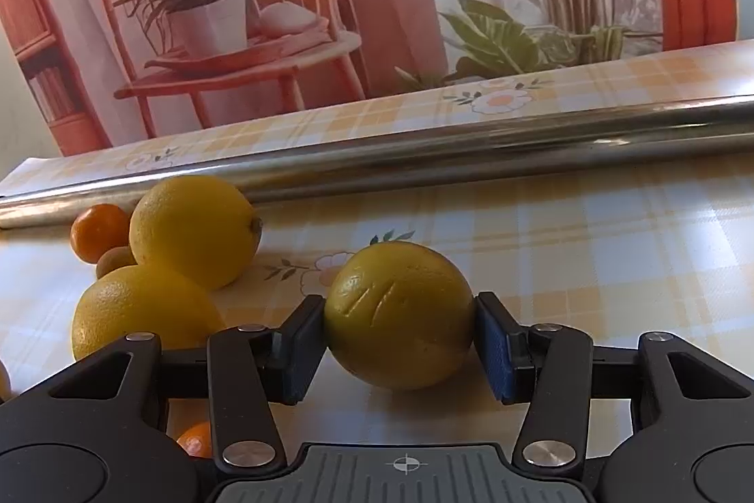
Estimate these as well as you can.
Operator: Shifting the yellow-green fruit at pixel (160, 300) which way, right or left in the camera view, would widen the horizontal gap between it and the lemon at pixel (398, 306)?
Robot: Left.
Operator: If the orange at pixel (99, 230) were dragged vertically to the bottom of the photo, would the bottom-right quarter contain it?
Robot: No.
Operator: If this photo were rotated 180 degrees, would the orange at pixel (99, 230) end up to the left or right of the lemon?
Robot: Right.
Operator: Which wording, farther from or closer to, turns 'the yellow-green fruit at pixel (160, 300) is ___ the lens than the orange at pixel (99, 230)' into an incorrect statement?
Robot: Farther from.
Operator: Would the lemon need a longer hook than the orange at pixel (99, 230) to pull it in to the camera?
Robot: No.
